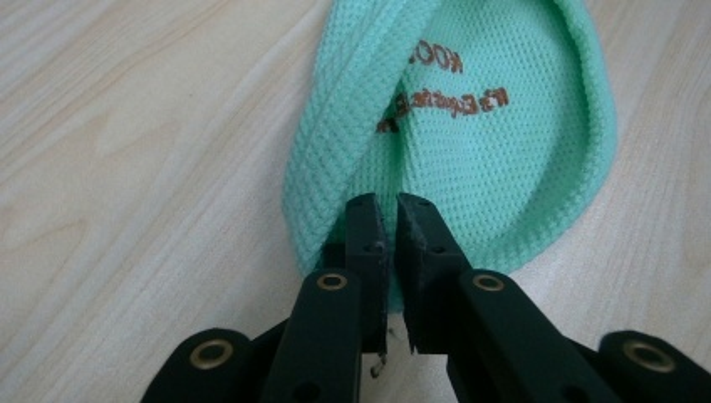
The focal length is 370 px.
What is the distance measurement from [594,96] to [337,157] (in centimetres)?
10.2

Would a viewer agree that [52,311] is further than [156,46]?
No

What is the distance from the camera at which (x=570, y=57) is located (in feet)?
0.41

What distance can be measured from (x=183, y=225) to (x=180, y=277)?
0.02m

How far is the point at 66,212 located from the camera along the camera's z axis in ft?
0.37

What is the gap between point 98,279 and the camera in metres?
0.11

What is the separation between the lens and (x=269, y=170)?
12.0 centimetres

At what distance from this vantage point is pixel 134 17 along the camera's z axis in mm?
136

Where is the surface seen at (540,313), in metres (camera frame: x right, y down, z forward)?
(0.031, 0.019, 0.061)

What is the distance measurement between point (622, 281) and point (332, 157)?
0.10 m

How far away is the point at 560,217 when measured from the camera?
0.381 ft

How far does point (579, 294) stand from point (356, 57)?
0.324 ft

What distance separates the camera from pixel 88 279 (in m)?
0.11

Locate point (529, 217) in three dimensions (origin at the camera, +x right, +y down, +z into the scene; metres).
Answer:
(0.057, 0.005, 0.119)

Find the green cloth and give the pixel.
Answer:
(487, 143)

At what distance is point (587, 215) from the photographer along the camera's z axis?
121 mm

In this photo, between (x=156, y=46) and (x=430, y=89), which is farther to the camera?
(x=156, y=46)
